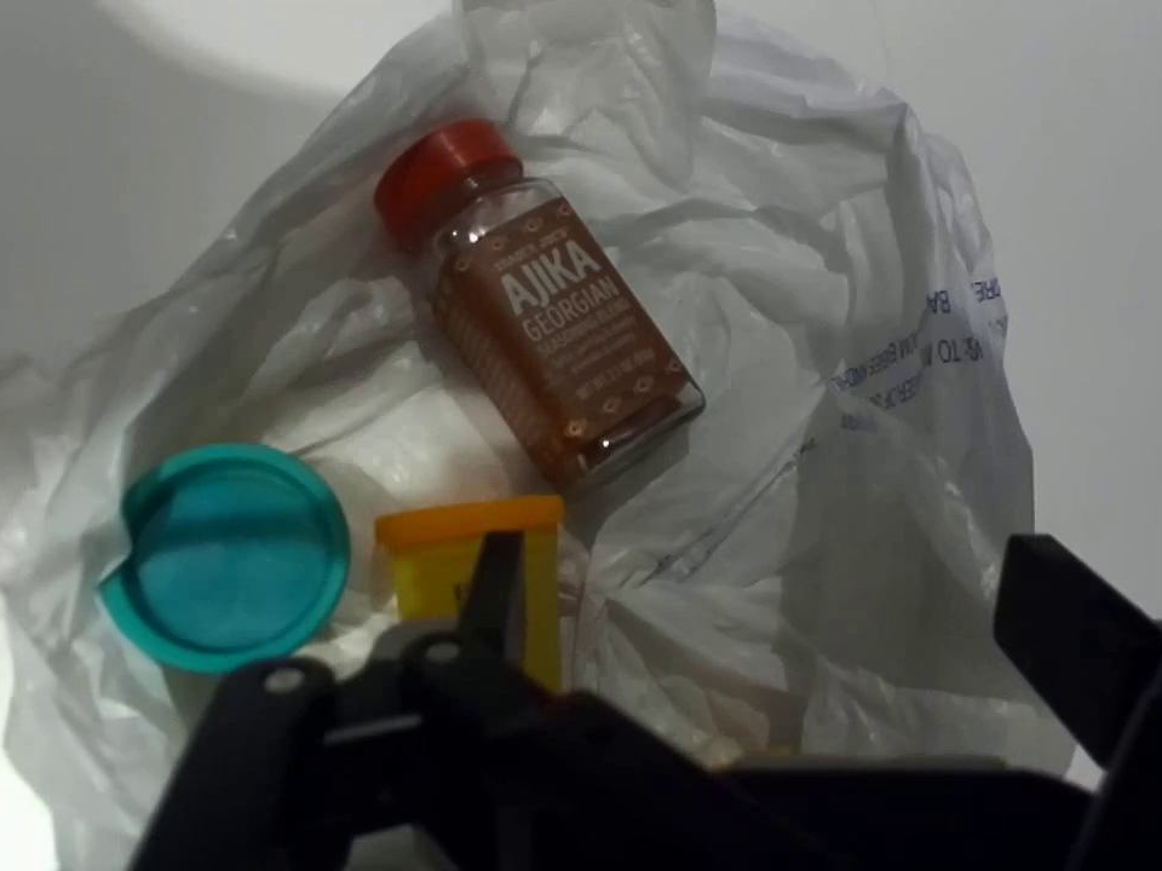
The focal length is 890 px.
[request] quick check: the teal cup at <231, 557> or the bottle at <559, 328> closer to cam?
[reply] the teal cup
